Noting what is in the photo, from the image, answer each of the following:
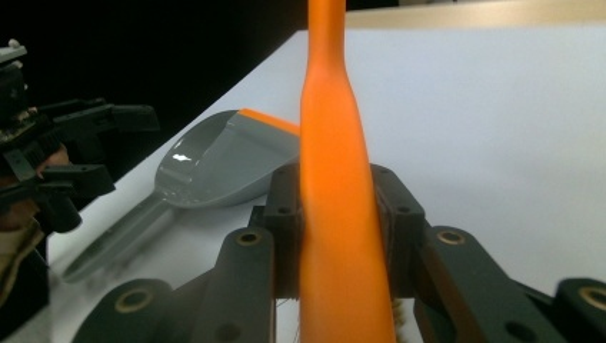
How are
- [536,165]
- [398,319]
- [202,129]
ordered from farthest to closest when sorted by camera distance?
[202,129]
[536,165]
[398,319]

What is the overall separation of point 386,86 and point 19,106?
331 mm

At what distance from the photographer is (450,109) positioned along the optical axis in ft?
0.857

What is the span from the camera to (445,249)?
64 mm

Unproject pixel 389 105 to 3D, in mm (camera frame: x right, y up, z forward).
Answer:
(84, 64, 301)

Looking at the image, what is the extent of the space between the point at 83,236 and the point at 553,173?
18.36 inches

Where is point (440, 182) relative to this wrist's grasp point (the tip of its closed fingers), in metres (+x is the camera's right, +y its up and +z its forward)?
(0.088, -0.002, 0.105)

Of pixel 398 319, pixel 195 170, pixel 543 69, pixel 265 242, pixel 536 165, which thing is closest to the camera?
pixel 265 242

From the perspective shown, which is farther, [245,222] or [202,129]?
[202,129]

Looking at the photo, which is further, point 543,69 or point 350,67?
point 350,67

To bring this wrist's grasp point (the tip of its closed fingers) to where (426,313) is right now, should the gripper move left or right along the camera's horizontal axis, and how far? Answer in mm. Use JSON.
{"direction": "right", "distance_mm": 18}

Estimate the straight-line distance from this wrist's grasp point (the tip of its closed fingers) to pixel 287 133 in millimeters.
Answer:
224

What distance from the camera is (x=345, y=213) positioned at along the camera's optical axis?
79 millimetres

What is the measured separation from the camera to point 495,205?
0.190 meters

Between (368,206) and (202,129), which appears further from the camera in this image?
(202,129)

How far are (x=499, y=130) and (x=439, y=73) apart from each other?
0.100 m

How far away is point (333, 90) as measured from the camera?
0.095m

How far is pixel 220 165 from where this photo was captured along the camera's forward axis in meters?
0.353

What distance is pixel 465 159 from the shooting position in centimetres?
22.2

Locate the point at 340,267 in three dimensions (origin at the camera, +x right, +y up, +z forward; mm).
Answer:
(9, -23, 72)

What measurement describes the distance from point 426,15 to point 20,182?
481mm

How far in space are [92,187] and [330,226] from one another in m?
0.196

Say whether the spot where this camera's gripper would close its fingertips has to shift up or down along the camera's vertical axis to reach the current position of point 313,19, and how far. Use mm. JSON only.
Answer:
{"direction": "up", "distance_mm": 55}

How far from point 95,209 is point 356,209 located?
44.4cm

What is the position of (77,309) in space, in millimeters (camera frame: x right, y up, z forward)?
(-211, -130, 289)

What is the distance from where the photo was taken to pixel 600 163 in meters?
0.180

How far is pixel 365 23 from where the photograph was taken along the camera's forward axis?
495mm
